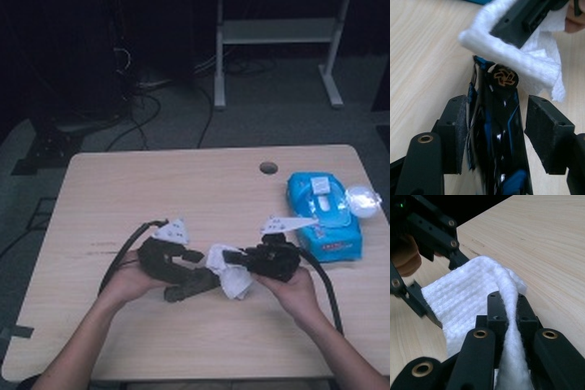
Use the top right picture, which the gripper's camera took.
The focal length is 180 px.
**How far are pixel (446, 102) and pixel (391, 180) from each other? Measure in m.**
About 0.130 meters apart.

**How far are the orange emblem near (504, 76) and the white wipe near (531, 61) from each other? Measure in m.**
About 0.017 meters apart.

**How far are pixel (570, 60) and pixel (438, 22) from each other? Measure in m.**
About 0.193 meters apart.

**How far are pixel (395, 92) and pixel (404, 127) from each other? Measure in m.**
About 0.042 meters apart.

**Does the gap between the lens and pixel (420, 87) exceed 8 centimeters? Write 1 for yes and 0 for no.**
1

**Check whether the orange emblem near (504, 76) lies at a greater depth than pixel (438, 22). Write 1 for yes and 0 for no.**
0

